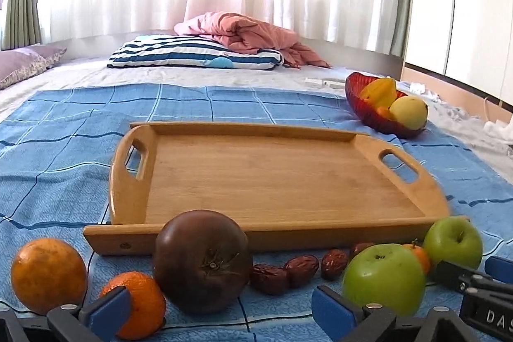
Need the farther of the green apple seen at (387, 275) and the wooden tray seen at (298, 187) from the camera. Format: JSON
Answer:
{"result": "wooden tray"}
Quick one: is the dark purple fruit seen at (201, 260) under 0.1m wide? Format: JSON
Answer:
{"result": true}
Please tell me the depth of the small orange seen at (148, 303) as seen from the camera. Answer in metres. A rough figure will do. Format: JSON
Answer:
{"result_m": 0.16}
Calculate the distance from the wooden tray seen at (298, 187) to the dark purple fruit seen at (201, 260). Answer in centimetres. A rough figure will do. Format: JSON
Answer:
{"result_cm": 18}
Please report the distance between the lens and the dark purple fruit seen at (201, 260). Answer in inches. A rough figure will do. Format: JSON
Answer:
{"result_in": 7}
